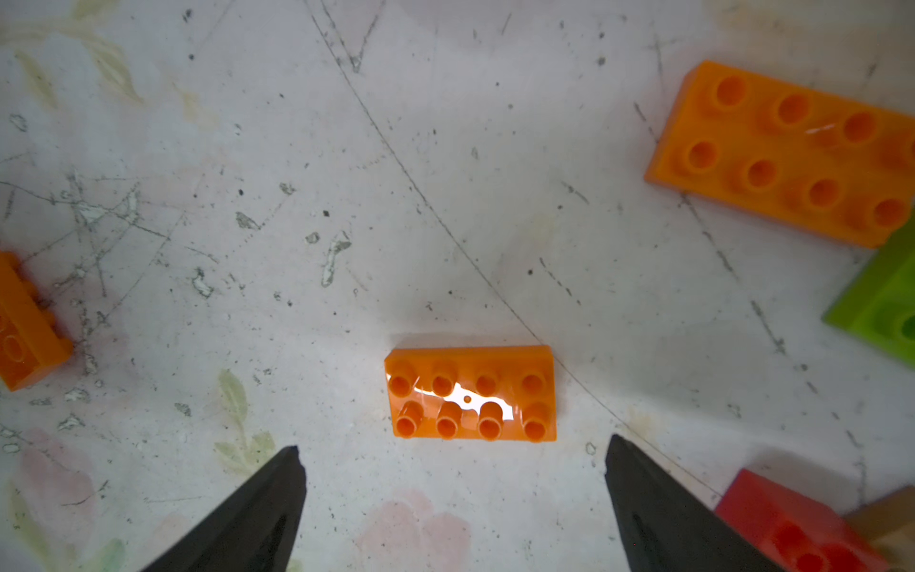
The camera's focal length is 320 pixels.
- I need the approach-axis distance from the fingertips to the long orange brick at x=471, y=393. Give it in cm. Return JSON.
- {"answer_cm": 2.7}
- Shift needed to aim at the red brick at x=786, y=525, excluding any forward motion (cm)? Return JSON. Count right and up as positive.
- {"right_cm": 10.4, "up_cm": -2.1}
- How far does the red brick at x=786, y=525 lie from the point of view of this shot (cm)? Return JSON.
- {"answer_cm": 10.0}
